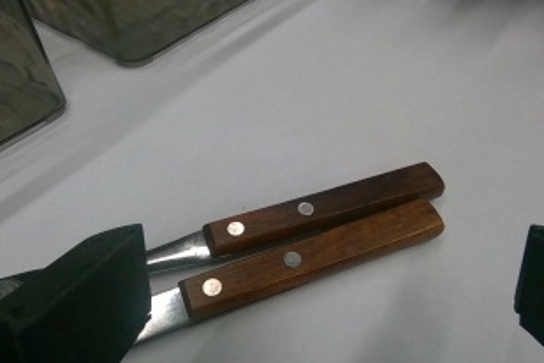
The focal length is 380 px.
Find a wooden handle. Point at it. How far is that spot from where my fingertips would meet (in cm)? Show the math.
Where the fingertips would meet: at (330, 237), depth ≈ 11.4 cm
Wooden handle: at (220, 289), depth ≈ 12.2 cm
Forward = object depth - fingertip depth = 12.2 - 11.4 = 0.8 cm
Right of the fingertips ≈ -3.4 cm
Down from the fingertips ≈ 1.7 cm
Straight-line distance = sqrt(forward^2 + right^2 + down^2) = sqrt(0.8^2 + (-3.4)^2 + 1.7^2) = 3.9 cm
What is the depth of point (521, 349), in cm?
13.2
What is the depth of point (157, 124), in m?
0.18
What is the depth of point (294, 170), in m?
0.17
